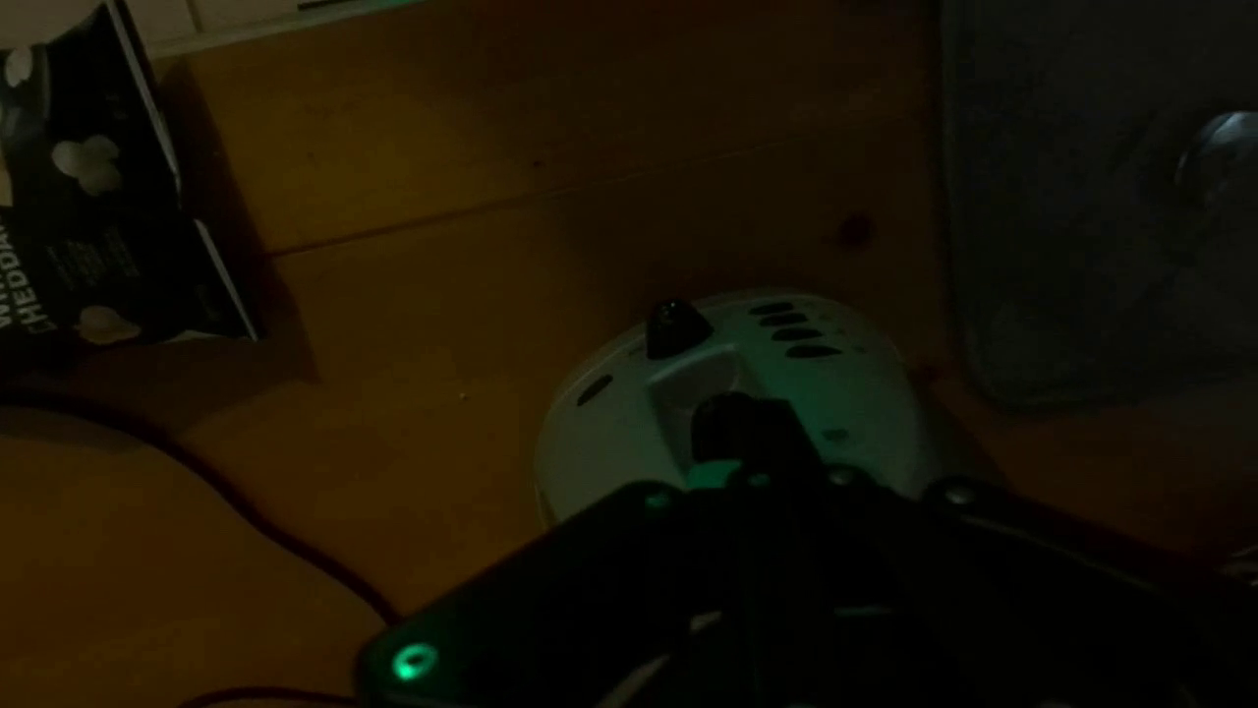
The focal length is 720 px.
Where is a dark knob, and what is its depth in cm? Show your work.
Location: (679, 327)
Edge pixels: (647, 340), (700, 314)
Apparent size = sqrt((700 - 647)^2 + (340 - 314)^2) = 59 px
Real size: about 2.0 cm
Distance from the camera = focal length * real size / apparent size = 720 * 2.0 / 59 = 24.4 cm
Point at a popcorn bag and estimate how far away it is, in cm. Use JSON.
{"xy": [115, 278], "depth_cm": 25.3}
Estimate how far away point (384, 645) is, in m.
0.09
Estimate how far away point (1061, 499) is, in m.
0.36
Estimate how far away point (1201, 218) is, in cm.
31.2
